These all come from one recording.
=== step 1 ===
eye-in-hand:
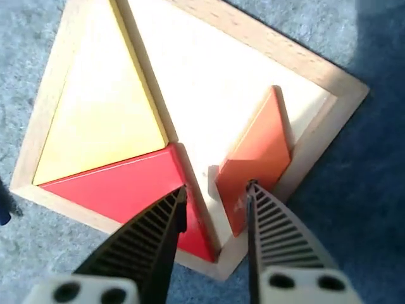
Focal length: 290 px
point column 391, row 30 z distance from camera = 11.4 cm.
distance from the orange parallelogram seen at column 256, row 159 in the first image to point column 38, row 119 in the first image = 9.9 cm.
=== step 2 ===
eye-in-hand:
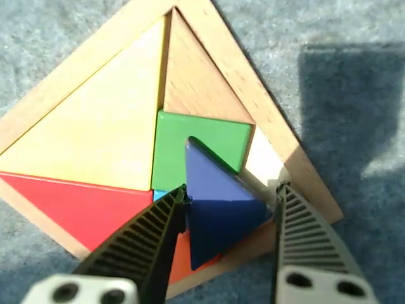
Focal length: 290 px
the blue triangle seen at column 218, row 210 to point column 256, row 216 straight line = 1.6 cm.
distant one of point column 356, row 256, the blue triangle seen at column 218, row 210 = Point column 356, row 256.
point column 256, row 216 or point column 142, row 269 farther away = Point column 256, row 216.
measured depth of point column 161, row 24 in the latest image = 9.2 cm.
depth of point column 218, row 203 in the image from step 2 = 11.5 cm.
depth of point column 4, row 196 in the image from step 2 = 12.8 cm.
